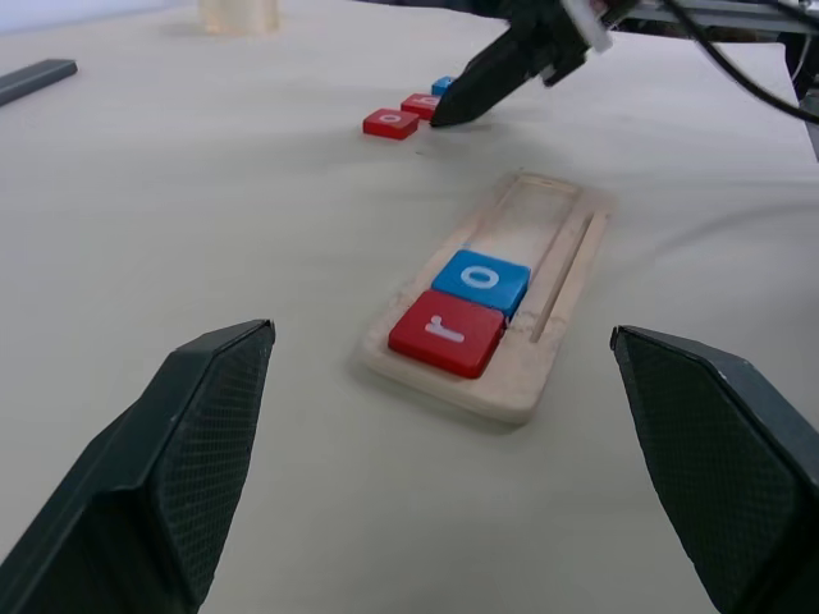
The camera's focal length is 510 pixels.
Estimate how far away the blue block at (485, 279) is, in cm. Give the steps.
Real span: about 3.0 cm
Endpoints: (447, 265), (524, 295)
Span in pixels = sqrt((524 - 447)^2 + (295 - 265)^2) = 83 px
Depth = focal length * real span / span in pixels = 510 * 3.0 / 83 = 18.4 cm
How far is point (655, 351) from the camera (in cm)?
8.6
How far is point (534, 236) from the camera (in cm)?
21.6
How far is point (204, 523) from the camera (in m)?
0.068
